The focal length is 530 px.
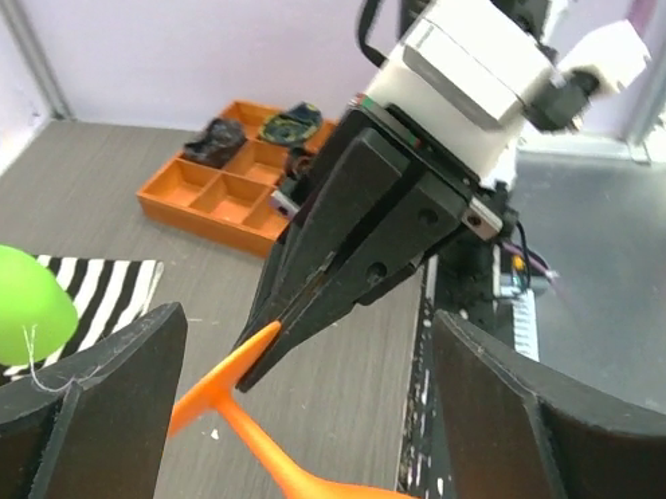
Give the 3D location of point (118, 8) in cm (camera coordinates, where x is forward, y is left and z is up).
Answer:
(83.5, 34.5, 38.9)

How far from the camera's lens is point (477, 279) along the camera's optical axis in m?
0.653

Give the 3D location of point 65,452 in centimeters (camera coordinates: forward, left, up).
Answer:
(7.6, 4.0, -3.0)

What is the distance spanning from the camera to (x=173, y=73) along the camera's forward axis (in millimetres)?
903

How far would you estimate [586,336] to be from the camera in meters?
0.606

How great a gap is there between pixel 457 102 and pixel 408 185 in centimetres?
3.7

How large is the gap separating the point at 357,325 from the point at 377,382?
0.261ft

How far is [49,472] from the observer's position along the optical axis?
0.072 m

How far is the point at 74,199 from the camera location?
0.805 m

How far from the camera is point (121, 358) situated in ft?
0.327

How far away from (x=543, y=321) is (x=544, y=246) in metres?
0.125

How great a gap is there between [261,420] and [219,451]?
0.052 metres

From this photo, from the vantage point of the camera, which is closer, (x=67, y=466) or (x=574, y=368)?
(x=67, y=466)

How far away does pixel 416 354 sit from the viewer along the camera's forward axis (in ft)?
1.968

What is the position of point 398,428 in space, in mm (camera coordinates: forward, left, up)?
(541, -67, -185)

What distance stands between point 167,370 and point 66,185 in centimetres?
81.0

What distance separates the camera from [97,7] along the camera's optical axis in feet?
2.754

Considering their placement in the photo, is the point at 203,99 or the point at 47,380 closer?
the point at 47,380

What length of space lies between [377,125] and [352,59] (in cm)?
67.8

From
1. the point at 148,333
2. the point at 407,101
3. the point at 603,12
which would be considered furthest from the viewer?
the point at 603,12

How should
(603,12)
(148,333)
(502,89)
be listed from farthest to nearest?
1. (603,12)
2. (502,89)
3. (148,333)

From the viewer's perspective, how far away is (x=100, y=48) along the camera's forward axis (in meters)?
0.895

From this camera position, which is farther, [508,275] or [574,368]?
[508,275]
